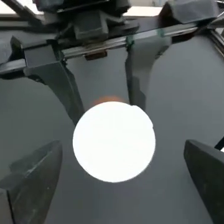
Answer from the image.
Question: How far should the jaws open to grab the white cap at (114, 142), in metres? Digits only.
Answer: 0.043

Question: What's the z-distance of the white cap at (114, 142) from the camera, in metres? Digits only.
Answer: 0.104

